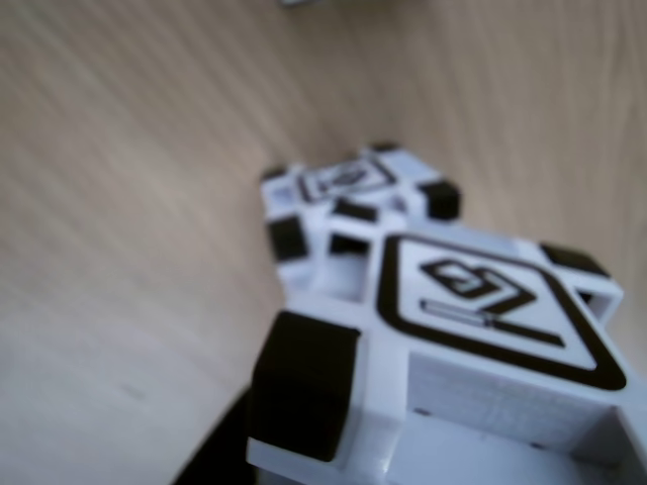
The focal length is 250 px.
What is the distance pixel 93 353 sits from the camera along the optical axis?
0.152 meters

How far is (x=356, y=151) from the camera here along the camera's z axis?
11.3 centimetres

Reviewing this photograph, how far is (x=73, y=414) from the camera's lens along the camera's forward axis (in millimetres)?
175

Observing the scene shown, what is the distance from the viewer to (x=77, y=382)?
16.2cm

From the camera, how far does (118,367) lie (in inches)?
6.21

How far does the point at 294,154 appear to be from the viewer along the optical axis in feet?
0.366

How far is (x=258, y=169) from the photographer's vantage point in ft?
0.371
